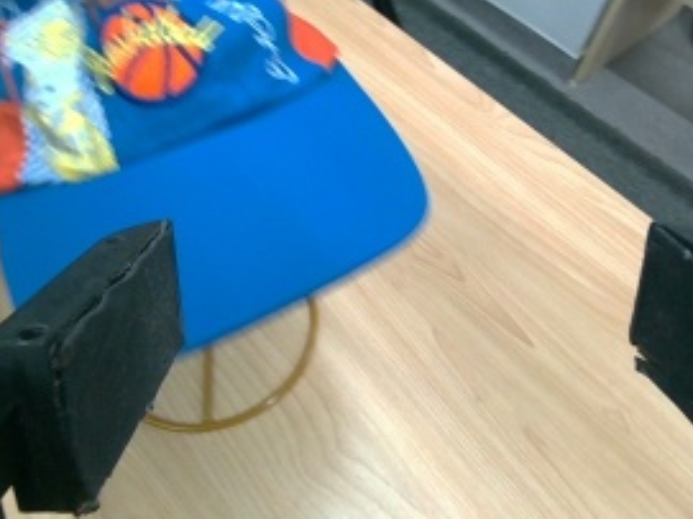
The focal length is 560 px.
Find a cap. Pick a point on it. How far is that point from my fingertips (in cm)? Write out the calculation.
Where the fingertips would meet: pixel (401, 244), depth ~ 11.2 cm
Cap: pixel (149, 100), depth ~ 18.1 cm
Forward = object depth - fingertip depth = 18.1 - 11.2 = 6.9 cm
Right of the fingertips ~ -7.6 cm
Down from the fingertips ~ -4.3 cm
Total distance = sqrt(forward**2 + right**2 + down**2) = sqrt(6.9**2 + (-7.6)**2 + (-4.3)**2) = 11.1 cm
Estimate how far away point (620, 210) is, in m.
0.507
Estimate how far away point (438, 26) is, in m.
1.697
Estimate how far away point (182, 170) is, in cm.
18.2
